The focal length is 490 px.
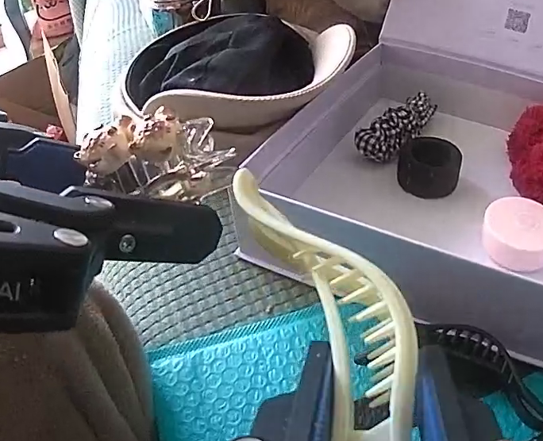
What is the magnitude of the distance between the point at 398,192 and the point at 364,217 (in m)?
0.035

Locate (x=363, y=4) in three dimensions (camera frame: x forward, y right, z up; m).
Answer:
(0.408, 0.077, 0.197)

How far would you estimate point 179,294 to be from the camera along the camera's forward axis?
0.288m

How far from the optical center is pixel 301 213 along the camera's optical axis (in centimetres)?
24.9

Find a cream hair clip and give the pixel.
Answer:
(356, 308)

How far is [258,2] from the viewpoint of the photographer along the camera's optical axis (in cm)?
53.0

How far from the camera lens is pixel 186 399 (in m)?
0.237

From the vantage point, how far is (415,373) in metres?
0.103

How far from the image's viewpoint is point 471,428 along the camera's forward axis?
0.079 m

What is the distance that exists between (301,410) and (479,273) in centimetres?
14.8

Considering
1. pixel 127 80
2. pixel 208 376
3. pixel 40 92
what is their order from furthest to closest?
pixel 40 92, pixel 127 80, pixel 208 376

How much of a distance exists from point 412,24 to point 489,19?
0.066m

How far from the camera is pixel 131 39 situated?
57.3 centimetres

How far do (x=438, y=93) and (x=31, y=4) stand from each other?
127.4cm

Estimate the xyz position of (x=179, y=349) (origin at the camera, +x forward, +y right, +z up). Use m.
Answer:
(0.259, -0.052, -0.069)

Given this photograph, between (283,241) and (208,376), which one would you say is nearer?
(283,241)

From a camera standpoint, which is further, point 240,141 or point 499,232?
point 240,141

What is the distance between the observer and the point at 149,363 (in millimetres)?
255
